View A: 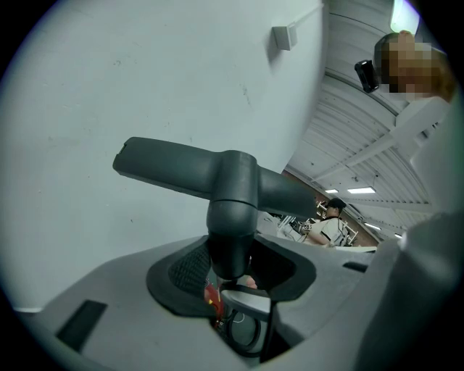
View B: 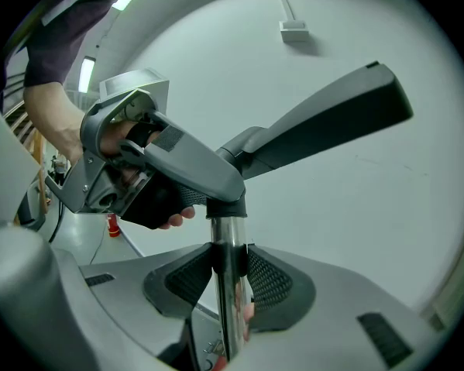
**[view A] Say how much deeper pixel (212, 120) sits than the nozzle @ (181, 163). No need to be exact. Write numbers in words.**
one hundred fifty-three millimetres

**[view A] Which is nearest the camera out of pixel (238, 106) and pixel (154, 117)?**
pixel (154, 117)

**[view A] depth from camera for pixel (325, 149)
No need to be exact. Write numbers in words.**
two thousand four hundred thirty-eight millimetres

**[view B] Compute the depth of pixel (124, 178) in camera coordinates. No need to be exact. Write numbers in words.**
one hundred one millimetres

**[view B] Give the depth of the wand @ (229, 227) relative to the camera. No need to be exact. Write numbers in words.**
ninety-two millimetres

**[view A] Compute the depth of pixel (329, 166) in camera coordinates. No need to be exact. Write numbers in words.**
two thousand nine hundred thirteen millimetres

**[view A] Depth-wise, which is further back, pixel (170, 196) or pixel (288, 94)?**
pixel (288, 94)

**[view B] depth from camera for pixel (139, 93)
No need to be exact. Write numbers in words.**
seventy-seven millimetres

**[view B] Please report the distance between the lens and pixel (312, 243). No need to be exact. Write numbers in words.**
two hundred sixty-two millimetres

